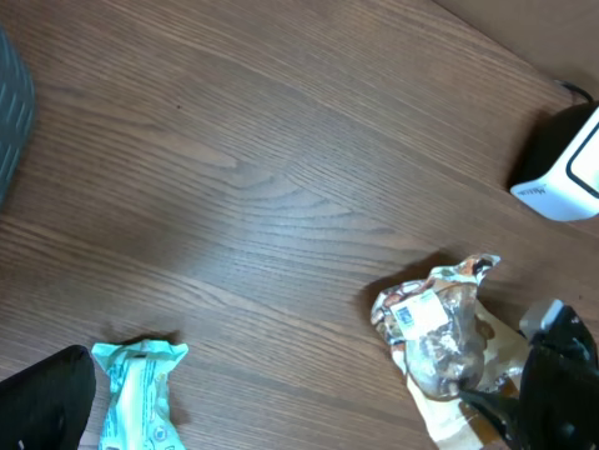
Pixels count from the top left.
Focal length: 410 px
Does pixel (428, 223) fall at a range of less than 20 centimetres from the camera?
no
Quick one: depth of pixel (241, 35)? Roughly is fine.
approximately 39 centimetres
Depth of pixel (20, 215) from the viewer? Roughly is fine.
approximately 35 centimetres
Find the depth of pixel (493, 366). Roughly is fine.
approximately 43 centimetres
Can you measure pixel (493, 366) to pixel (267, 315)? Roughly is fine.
approximately 25 centimetres
